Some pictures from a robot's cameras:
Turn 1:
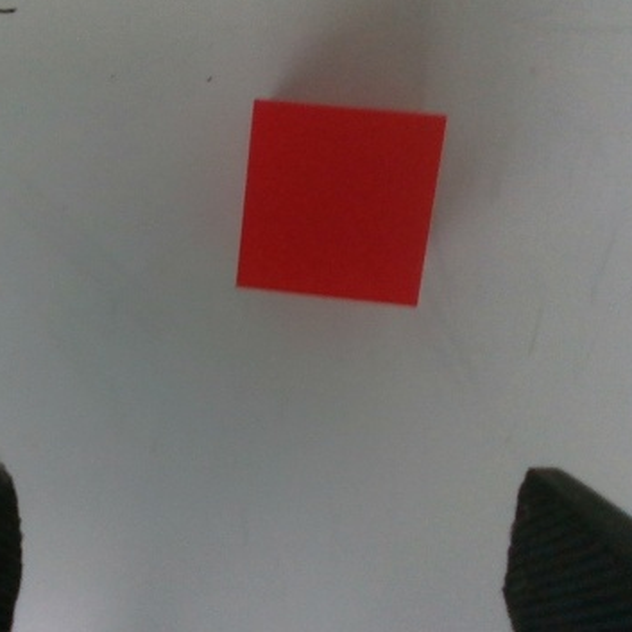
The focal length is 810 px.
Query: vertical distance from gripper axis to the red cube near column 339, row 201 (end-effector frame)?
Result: Looks like 2.5 cm up.
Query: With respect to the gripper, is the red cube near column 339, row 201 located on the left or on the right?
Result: From what I can see, right.
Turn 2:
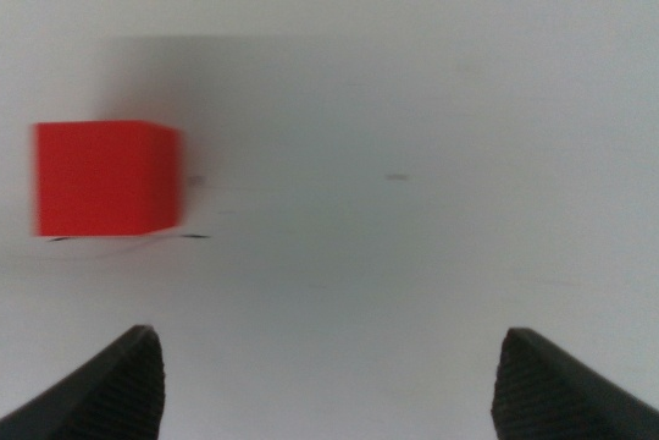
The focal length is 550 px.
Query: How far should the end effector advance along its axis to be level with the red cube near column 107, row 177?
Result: It's 12.5 cm.
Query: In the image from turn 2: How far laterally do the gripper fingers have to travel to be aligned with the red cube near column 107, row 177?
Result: Approximately 8.8 cm left.
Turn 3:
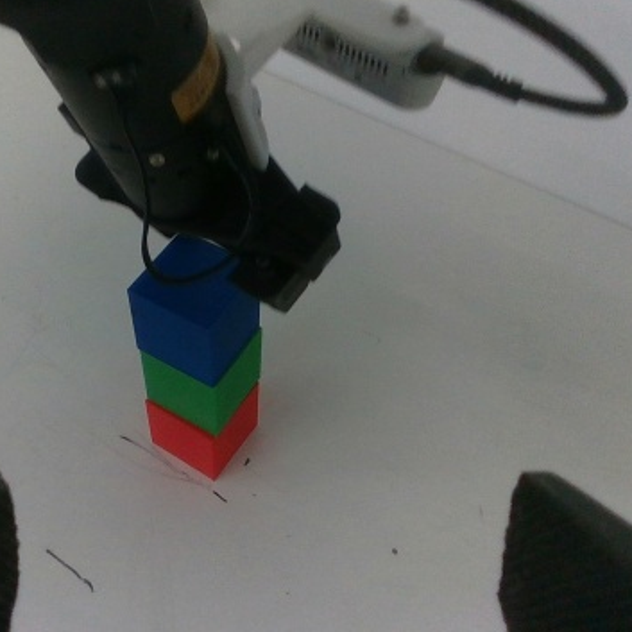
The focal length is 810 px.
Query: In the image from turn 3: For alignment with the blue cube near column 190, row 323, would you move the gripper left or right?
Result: Left for the blue cube near column 190, row 323.
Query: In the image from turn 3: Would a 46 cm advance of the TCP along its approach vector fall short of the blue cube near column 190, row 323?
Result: no
